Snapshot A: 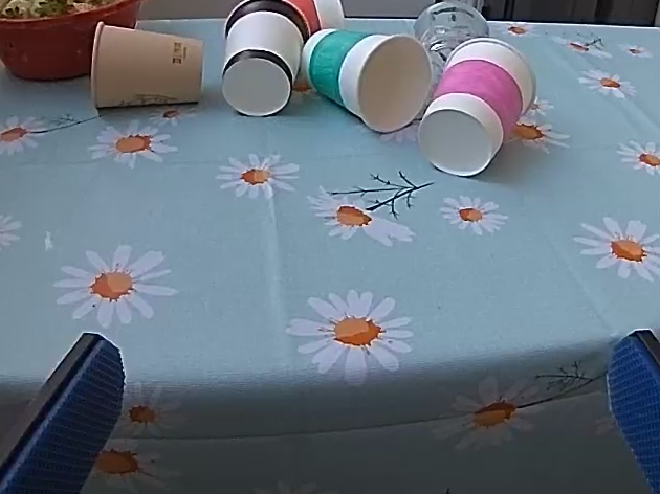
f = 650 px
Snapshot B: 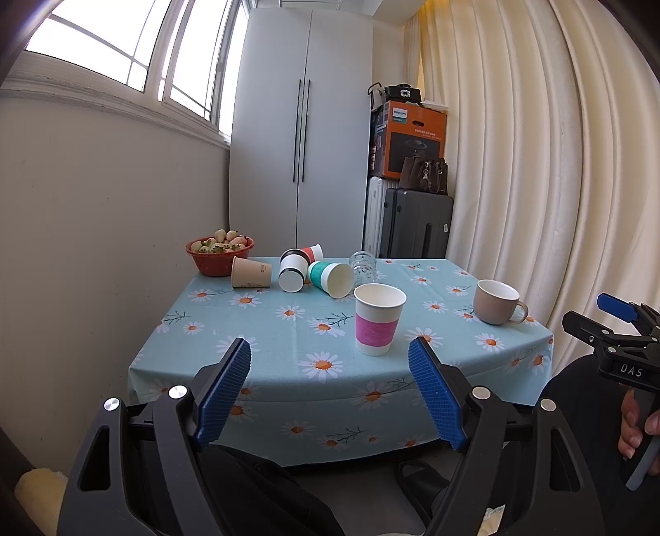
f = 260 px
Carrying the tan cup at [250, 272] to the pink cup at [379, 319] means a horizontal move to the right in the frame.
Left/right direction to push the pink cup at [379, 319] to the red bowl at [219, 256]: left.
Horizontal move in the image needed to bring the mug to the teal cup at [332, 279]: left.
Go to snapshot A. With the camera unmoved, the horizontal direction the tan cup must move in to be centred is right.
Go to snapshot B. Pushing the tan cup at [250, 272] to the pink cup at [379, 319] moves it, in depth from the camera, closer
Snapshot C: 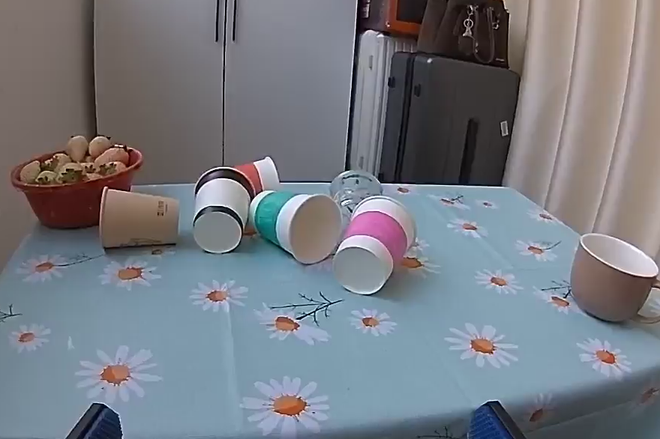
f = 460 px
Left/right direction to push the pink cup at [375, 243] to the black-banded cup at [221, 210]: left.
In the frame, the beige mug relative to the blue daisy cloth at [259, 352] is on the right.
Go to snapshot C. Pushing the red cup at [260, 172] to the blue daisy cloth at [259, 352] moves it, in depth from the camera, closer
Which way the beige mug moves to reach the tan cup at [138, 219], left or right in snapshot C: left.
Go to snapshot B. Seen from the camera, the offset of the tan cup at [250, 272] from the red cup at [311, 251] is 12.6 cm to the left, 5.2 cm down and 10.0 cm back.
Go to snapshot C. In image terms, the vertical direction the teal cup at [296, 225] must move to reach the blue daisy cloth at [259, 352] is down.
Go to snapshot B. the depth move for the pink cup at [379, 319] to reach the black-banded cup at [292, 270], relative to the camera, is farther
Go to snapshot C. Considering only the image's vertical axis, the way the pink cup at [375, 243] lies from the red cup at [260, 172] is down.
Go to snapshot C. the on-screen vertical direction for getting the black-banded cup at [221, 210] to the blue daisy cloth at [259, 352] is down
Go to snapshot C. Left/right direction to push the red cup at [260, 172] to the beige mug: right.
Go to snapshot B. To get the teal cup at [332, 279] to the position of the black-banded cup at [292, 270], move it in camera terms 8.5 cm to the left, 1.7 cm up and 1.4 cm forward.
